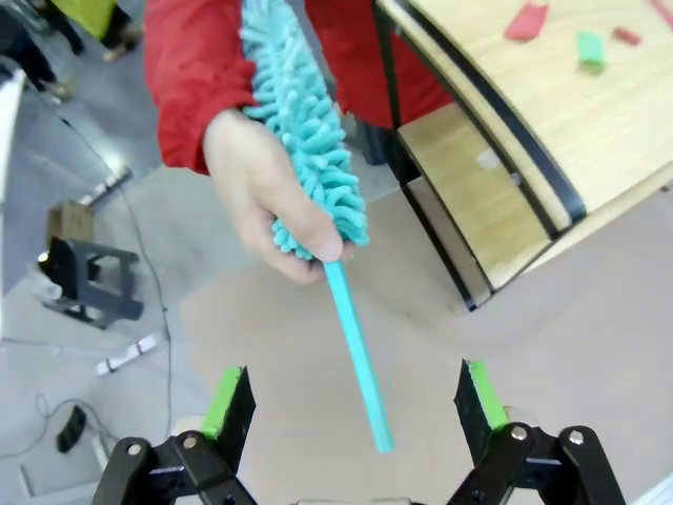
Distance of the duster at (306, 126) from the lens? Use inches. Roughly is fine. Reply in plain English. Its depth is about 10 in.
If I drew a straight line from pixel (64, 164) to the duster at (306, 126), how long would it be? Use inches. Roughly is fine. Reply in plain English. 103 in or so.
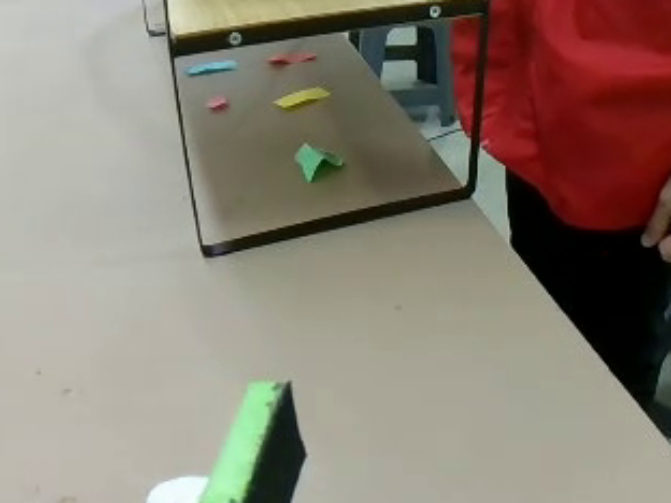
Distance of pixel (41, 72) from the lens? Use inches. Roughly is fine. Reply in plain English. Its depth is about 30 in.
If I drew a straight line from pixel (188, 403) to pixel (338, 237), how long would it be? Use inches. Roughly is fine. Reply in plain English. 7 in or so.
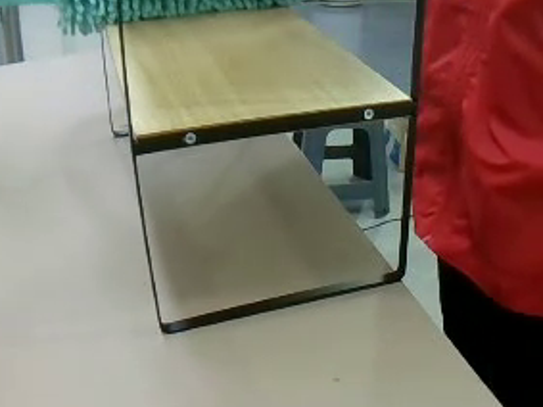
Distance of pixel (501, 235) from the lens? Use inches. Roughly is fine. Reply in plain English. Its depth is about 25 in.
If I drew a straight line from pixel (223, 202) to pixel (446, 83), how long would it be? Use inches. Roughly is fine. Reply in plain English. 10 in or so.
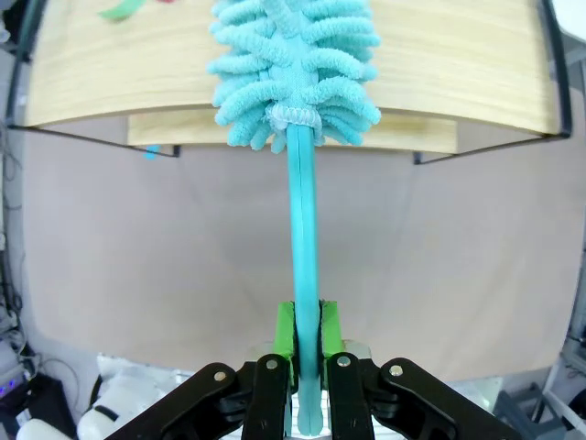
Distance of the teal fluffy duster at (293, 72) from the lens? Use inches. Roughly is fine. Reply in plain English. Its depth is about 5 in.
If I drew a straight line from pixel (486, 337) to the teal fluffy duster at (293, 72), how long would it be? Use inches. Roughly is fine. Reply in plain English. 24 in or so.
